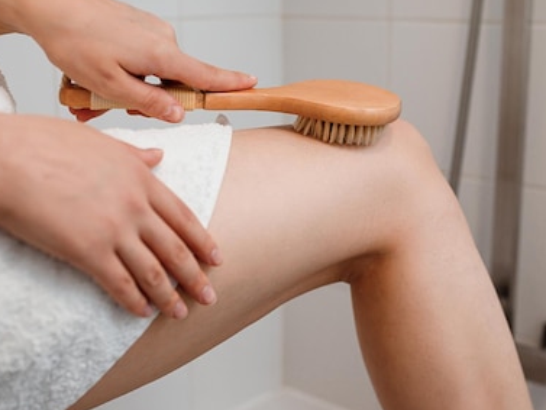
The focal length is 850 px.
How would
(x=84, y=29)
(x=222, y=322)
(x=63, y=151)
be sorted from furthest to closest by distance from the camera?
(x=84, y=29) → (x=222, y=322) → (x=63, y=151)

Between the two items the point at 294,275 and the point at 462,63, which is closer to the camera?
the point at 294,275

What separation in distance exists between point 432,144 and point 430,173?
1.84ft

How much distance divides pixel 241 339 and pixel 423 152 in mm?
748

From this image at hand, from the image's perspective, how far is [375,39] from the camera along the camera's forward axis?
120 cm

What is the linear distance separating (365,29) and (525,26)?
0.92ft

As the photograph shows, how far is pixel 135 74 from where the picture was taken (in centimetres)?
67

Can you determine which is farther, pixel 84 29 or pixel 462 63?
pixel 462 63

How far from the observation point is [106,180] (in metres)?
0.46

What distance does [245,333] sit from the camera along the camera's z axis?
1332 millimetres

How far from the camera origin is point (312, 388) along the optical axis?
1382mm

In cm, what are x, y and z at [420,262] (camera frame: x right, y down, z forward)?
(11, 4, 61)

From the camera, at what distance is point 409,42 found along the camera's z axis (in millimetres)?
1169

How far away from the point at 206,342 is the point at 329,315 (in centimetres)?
78

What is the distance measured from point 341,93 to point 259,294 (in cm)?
16

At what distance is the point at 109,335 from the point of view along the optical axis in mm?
482

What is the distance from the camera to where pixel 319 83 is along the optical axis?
2.12 ft

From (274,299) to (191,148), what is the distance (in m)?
0.13

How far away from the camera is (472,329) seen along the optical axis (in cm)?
62

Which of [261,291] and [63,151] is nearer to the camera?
[63,151]

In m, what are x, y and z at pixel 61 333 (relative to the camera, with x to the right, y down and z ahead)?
(-0.11, 0.07, 0.46)

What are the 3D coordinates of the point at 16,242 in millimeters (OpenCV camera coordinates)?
(-137, 20, 457)

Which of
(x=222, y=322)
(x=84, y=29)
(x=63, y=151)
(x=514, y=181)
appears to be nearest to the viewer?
(x=63, y=151)
